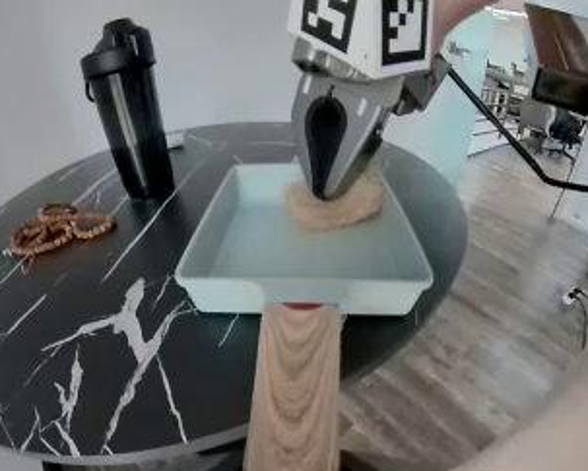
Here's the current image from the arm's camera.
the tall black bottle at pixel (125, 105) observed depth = 31 cm
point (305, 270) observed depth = 23 cm
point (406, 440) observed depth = 69 cm
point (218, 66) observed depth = 92 cm
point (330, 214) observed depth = 28 cm
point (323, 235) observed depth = 27 cm
